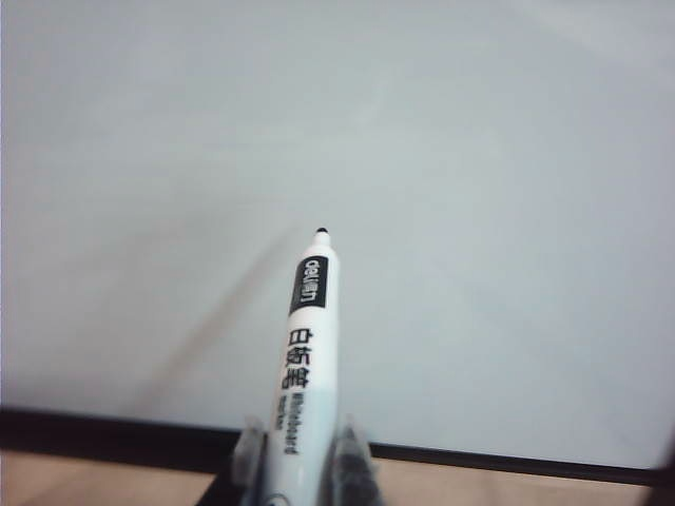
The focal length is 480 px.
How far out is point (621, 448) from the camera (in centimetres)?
30.6

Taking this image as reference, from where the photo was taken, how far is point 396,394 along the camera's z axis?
1.017 ft

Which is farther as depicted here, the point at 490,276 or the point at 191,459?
the point at 191,459

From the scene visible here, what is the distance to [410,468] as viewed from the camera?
327 mm

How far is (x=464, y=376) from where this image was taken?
0.29 metres

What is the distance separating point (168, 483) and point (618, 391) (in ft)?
0.93

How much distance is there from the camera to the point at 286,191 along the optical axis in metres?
0.26

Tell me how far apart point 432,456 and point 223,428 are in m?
0.15

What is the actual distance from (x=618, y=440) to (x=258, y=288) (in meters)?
0.24

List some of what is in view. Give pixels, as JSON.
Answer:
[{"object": "whiteboard", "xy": [474, 159]}, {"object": "pen", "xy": [305, 348]}]

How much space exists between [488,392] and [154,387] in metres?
0.22

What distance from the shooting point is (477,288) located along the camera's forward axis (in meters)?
0.26

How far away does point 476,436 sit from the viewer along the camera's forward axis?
31.8 cm

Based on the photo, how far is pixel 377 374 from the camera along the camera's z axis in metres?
0.30

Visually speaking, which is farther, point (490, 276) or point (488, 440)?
point (488, 440)

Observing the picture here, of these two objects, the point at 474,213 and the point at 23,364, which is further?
the point at 23,364

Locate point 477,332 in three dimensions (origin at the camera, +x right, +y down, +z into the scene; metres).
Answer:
(0.077, 0.047, 0.277)

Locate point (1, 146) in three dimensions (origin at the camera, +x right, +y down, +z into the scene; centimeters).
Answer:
(-19.6, -6.0, 27.5)
